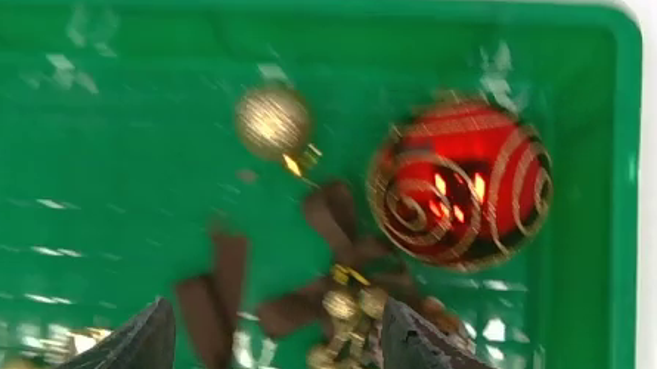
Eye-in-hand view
What's the sideways correction so the jaws line up with the tray seen at (33, 154)? -> 13.8 cm left
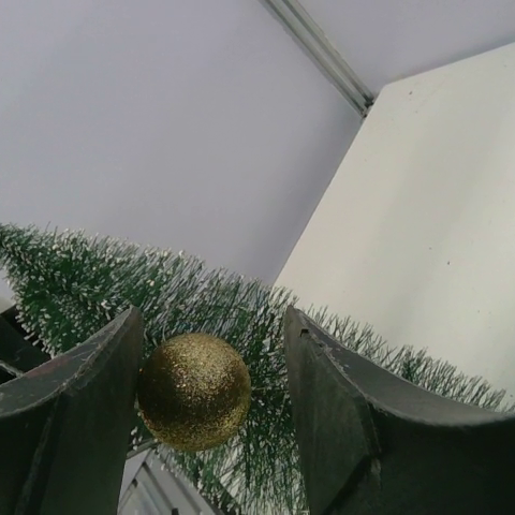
What's the sideways correction so the jaws line up with the gold ornament seen at (195, 383)? -> 0.6 cm left
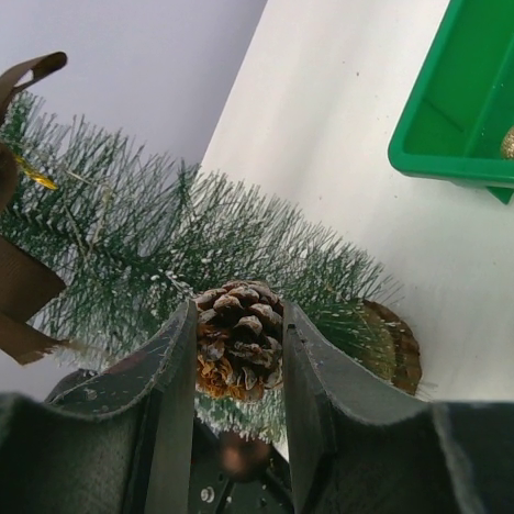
What's the sideways correction so the jaws line up with the tree seen at (141, 233)? -> 4.7 cm left
